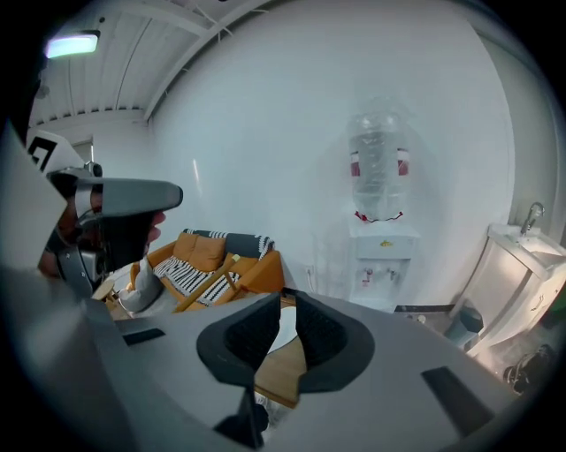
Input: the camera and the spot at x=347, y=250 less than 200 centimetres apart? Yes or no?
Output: yes
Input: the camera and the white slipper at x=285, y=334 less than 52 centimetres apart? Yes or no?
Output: yes
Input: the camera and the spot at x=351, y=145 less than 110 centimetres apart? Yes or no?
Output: yes
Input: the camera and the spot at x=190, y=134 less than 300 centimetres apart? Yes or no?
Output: yes
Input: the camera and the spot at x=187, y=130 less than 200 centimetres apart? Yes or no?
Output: yes
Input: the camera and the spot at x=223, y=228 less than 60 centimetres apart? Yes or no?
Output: no
